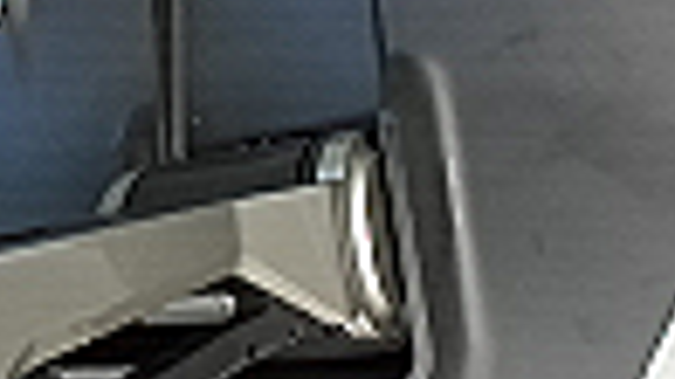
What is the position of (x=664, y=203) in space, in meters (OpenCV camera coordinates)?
(0.185, 0.008, 0.357)

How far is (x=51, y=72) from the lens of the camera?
1.779 ft

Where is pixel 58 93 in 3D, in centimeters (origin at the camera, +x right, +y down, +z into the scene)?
(-24.5, -8.5, 54.0)

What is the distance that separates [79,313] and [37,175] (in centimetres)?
41.1

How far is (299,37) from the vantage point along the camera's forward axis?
0.462m

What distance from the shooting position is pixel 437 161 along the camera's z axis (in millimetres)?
387

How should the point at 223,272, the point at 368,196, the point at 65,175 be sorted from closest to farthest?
the point at 223,272 < the point at 368,196 < the point at 65,175

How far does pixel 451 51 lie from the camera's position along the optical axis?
393 millimetres

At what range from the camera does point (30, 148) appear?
54.9cm

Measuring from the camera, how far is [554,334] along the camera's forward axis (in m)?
0.371

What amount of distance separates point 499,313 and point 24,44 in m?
0.464

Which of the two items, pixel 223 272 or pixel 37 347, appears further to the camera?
pixel 223 272

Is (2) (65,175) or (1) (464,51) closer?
(1) (464,51)

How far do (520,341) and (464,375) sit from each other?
3.9 cm

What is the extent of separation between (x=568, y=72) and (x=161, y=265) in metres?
0.271

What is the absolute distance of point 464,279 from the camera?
0.382 meters

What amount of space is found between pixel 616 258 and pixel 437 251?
101 millimetres

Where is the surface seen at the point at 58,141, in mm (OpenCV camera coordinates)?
(-243, -42, 540)

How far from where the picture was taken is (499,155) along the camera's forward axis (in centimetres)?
38.0

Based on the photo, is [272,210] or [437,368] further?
[437,368]

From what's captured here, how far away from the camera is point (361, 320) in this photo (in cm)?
35.2

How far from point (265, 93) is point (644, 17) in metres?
0.263

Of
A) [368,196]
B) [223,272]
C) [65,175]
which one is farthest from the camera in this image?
[65,175]
